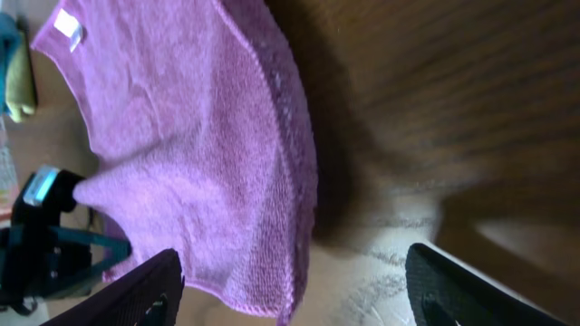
**which way should the gripper go, right or left, to line up with the purple cloth at pixel (x=179, y=71)?**
left

**Relative to the white tag at pixel (x=67, y=23), tell me if the purple cloth at pixel (x=179, y=71) is right or left in the image.**
right

**In camera depth, does carrying the purple cloth at pixel (x=179, y=71) to the white tag at pixel (x=67, y=23) take it farther from the lens or closer to the lens?**
farther

